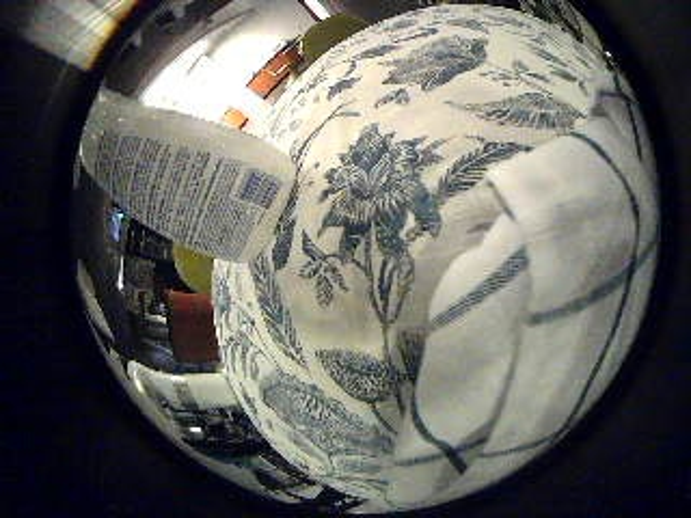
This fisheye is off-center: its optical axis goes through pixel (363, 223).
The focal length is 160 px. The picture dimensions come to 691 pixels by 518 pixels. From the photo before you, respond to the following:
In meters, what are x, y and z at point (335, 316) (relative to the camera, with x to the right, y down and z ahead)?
(-0.015, 0.050, 0.073)

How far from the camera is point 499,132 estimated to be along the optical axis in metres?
0.061

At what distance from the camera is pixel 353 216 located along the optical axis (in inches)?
3.38

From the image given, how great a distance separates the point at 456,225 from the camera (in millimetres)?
61

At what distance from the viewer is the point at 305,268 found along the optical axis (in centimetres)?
9.1

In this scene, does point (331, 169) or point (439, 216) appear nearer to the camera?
point (439, 216)

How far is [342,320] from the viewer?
0.071 metres

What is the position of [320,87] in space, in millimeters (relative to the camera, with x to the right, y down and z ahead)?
(-54, -157, 162)

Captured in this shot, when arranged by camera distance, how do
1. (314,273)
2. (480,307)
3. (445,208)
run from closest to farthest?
(480,307)
(445,208)
(314,273)

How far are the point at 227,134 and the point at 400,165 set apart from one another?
107mm

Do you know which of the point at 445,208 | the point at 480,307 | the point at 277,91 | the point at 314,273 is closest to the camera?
the point at 480,307

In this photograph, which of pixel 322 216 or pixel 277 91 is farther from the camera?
pixel 277 91

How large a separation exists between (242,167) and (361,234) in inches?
3.24

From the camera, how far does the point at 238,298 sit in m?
0.121

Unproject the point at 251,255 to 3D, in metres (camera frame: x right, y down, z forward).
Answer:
(-0.091, 0.031, 0.112)

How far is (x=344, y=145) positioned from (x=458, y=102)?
79mm

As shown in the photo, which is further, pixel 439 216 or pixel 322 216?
pixel 322 216

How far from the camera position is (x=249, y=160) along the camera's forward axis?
0.085 m

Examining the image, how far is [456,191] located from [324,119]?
124 millimetres

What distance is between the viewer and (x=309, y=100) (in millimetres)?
162

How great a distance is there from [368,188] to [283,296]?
87 millimetres

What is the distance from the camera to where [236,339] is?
0.111 metres
